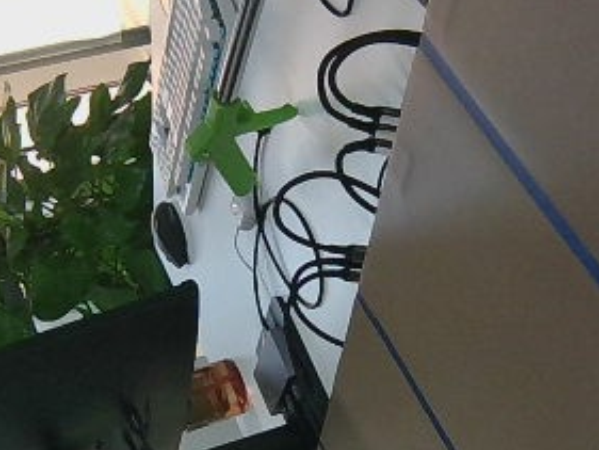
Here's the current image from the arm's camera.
measured depth of the spot at x=406, y=158 - 0.629 m
distance from the spot at x=316, y=184 to the spot at x=182, y=265 - 0.628 m
the spot at x=316, y=184 camera distance - 0.967 m
the spot at x=128, y=207 observed depth - 2.958 m
the spot at x=587, y=165 range from camera - 0.465 m
the spot at x=465, y=329-to-spot at x=182, y=265 depth gap - 0.942 m
